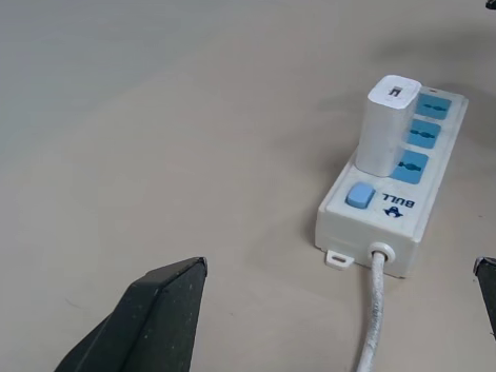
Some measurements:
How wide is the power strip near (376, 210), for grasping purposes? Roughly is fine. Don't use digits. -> five centimetres
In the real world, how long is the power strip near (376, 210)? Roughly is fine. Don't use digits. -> ten centimetres
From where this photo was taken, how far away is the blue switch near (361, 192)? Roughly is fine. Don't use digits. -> twenty-two centimetres
